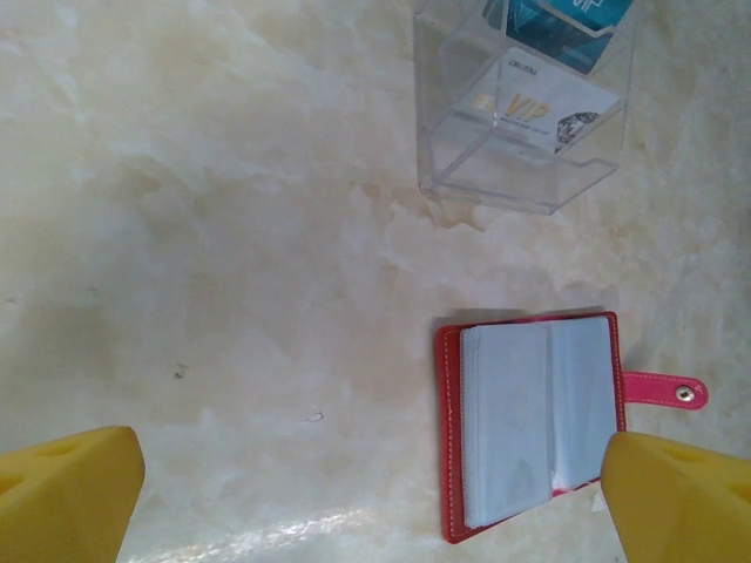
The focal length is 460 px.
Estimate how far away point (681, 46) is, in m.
0.417
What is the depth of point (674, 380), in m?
0.299
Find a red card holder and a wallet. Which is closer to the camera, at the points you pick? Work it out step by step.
Red card holder: pixel (663, 389), depth ~ 30.2 cm
Wallet: pixel (535, 389), depth ~ 24.6 cm
Comparison: 24.6 < 30.2
Closer to the camera: wallet
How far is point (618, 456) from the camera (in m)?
0.089
